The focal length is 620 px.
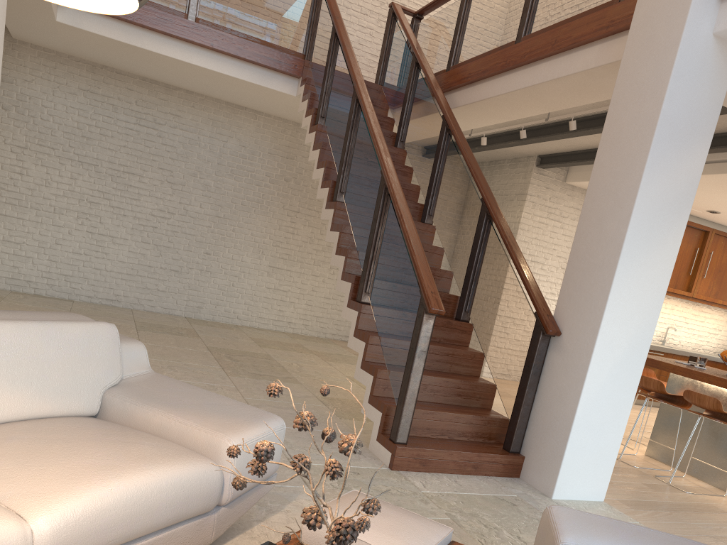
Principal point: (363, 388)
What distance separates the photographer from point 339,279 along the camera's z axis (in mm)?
5099

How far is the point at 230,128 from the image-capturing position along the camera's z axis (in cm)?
811

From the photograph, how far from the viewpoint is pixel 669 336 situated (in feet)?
32.4

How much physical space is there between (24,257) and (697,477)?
25.6ft

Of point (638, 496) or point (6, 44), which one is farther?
point (6, 44)

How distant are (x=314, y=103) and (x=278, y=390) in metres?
5.98

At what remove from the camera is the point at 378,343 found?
14.6 feet

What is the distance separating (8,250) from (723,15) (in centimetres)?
756

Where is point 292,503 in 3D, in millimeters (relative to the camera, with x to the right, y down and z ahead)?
(-350, 574, 3070)

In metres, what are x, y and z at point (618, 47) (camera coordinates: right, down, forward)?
(1.71, -2.30, 4.17)

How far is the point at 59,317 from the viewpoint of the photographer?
2603 millimetres

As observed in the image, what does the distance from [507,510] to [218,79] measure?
5899 mm

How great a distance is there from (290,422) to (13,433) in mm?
2452

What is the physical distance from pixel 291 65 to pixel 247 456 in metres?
5.80

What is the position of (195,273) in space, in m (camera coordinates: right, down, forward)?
(-2.29, -1.56, 8.42)

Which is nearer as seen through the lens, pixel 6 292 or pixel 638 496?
pixel 638 496

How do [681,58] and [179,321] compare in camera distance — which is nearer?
[681,58]

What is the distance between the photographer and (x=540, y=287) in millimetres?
8712

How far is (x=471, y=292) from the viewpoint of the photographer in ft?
16.3

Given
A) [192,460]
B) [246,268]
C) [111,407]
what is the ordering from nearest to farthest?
[192,460]
[111,407]
[246,268]

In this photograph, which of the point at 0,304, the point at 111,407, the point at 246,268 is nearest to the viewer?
the point at 111,407

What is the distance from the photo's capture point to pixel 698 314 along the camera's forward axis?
9.99 metres

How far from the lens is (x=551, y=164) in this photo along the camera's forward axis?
311 inches
